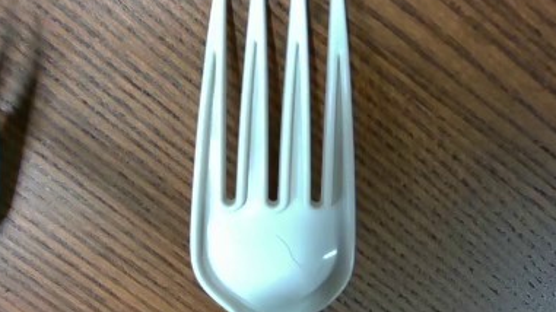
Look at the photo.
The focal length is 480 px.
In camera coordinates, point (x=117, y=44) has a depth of 82 mm.
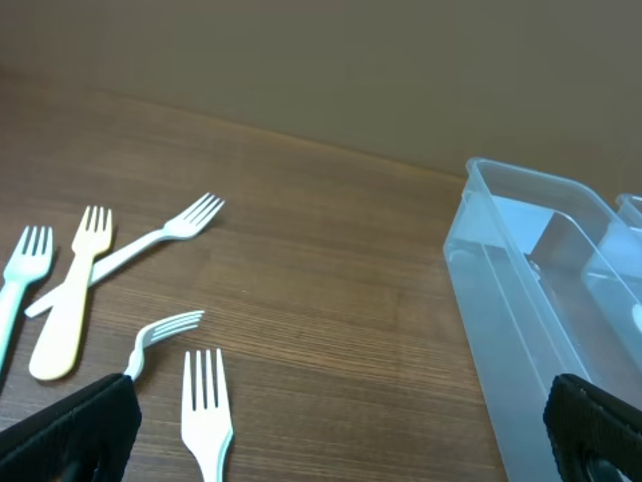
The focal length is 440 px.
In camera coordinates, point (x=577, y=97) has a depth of 539 mm.
